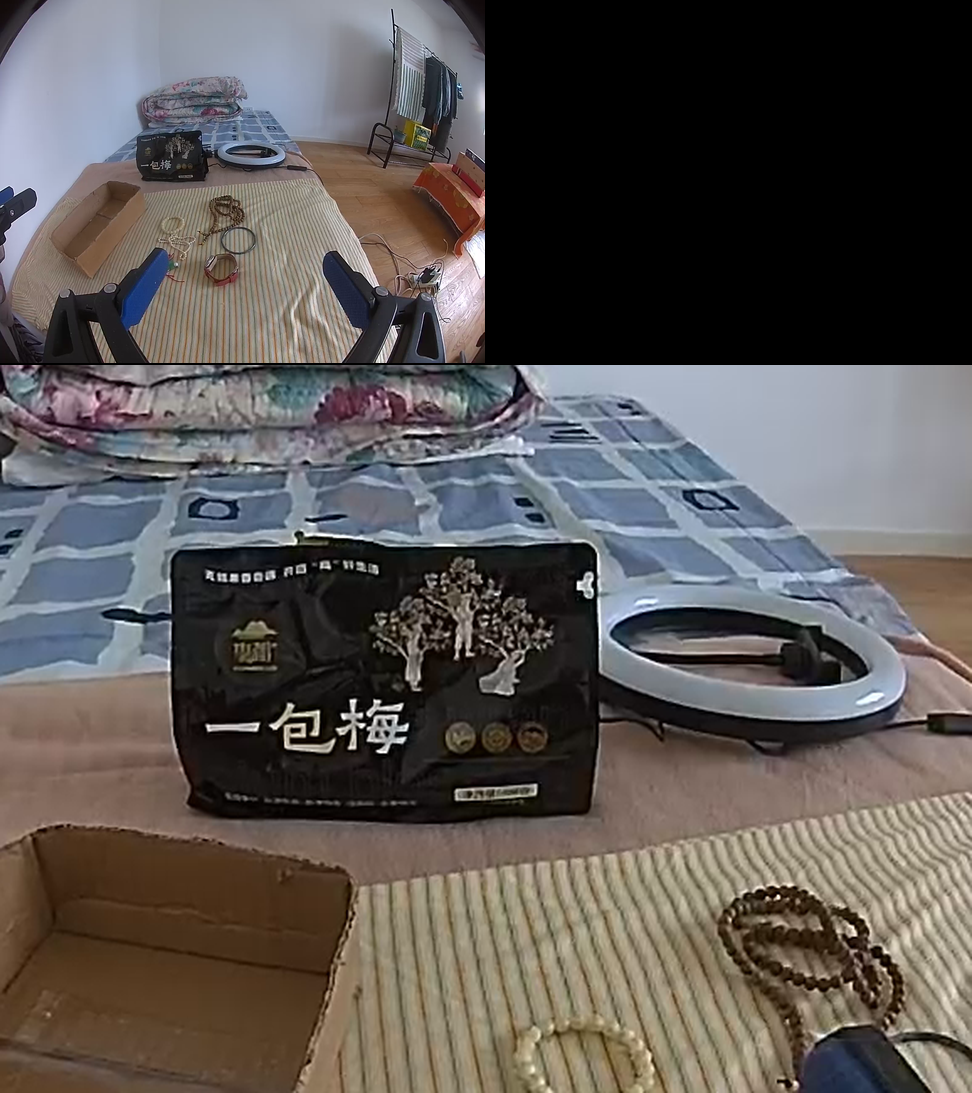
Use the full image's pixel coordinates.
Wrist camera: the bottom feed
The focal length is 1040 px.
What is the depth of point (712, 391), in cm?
173.9
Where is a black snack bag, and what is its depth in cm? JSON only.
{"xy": [387, 683], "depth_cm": 56.8}
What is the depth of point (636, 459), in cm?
133.8
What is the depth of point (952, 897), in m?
0.489
